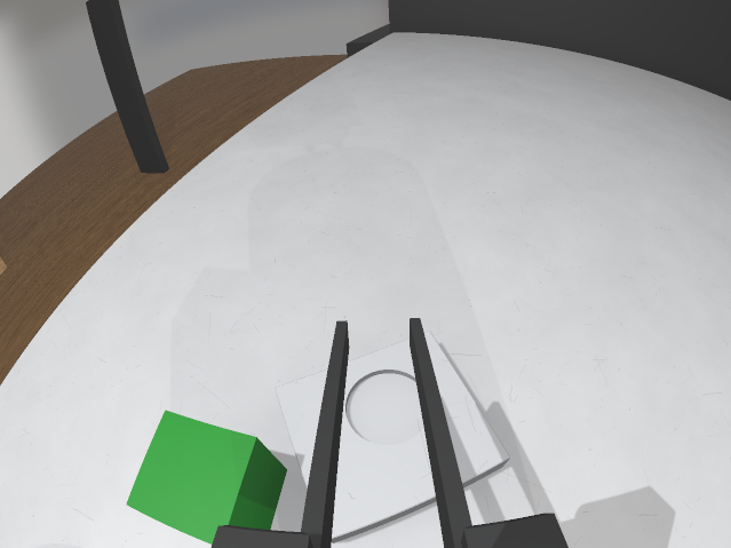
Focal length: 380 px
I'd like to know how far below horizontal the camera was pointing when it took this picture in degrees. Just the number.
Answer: 45
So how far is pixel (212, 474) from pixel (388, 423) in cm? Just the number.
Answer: 8
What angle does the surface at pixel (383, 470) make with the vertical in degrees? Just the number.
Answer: 90
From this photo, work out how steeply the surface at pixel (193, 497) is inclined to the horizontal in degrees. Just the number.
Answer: 0
